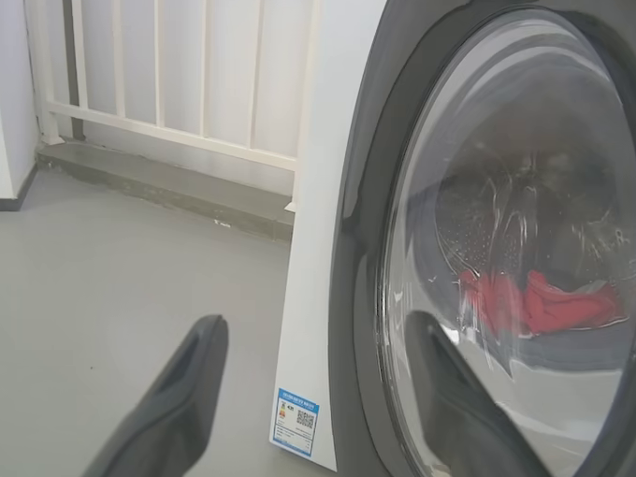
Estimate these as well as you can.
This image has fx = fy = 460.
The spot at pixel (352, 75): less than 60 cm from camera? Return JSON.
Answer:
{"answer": true}
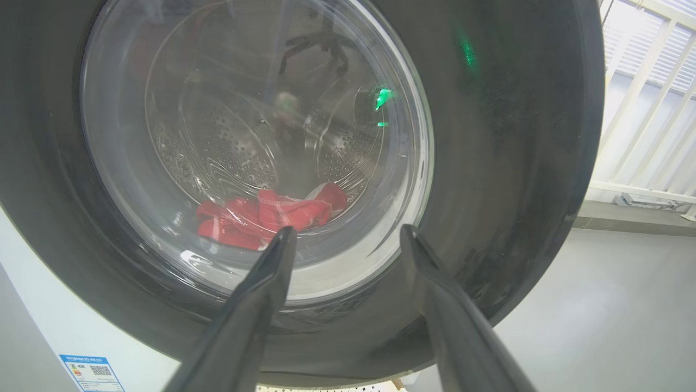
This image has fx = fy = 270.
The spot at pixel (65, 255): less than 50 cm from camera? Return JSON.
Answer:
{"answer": true}
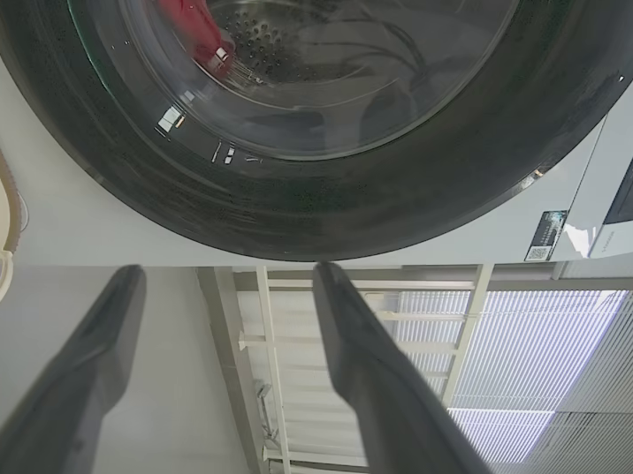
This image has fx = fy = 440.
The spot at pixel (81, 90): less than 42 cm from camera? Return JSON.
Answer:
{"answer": true}
